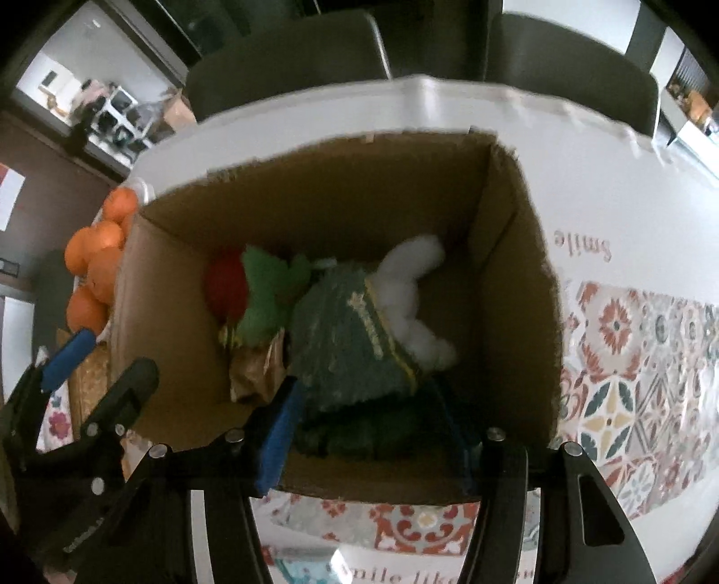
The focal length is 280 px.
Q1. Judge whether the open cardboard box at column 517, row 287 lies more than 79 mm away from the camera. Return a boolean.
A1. True

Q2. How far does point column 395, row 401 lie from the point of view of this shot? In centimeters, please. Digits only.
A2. 12

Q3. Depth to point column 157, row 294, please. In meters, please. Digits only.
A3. 0.16

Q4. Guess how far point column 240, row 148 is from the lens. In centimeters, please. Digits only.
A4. 33

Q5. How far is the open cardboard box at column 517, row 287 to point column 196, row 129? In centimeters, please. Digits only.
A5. 59

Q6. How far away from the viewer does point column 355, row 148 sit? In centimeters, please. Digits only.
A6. 11

